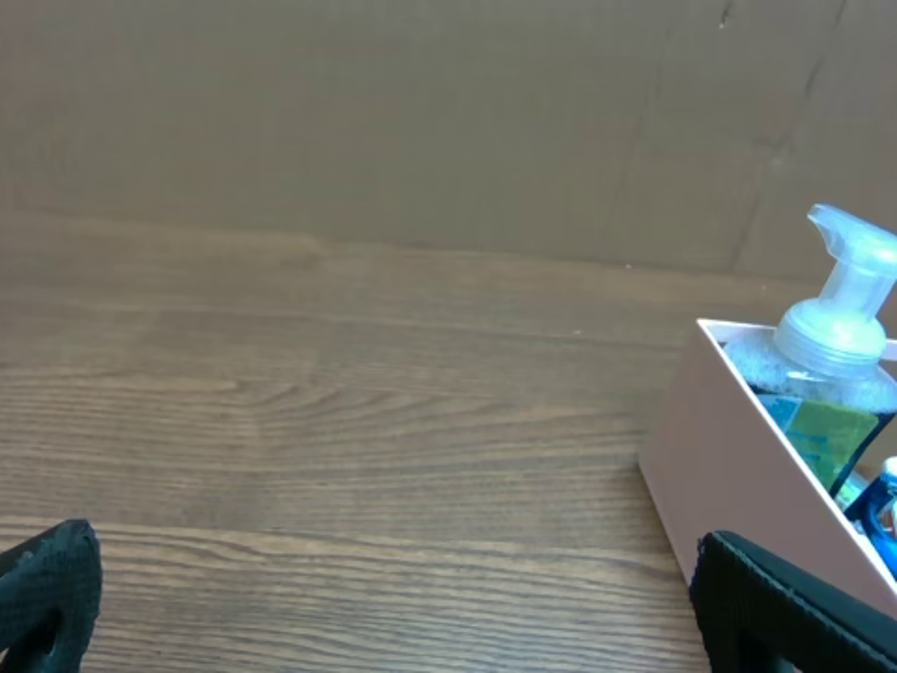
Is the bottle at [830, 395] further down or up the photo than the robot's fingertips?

up

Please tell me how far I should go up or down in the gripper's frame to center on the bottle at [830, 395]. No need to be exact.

7 cm down

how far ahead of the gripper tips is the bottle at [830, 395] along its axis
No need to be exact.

17 cm

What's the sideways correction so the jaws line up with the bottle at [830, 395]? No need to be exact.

20 cm to the right

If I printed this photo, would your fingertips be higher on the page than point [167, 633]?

yes

